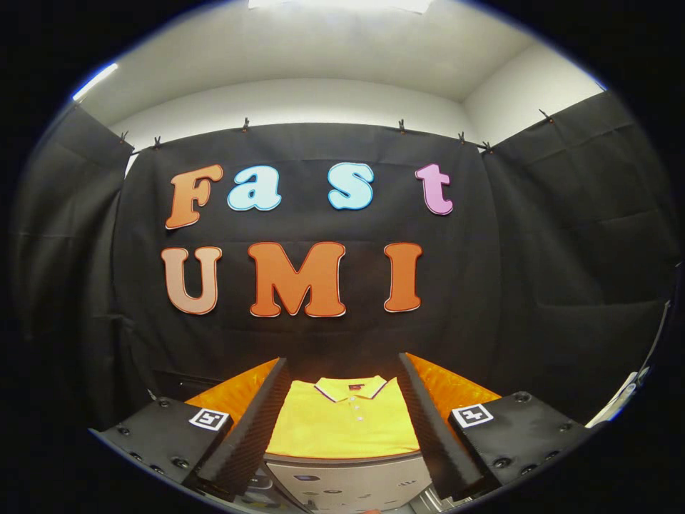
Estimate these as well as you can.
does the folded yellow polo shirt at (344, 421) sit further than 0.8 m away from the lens no
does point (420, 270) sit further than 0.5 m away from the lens yes
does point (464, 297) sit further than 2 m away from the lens no
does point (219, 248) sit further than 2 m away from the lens no
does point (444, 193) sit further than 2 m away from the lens no
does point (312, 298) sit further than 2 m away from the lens no
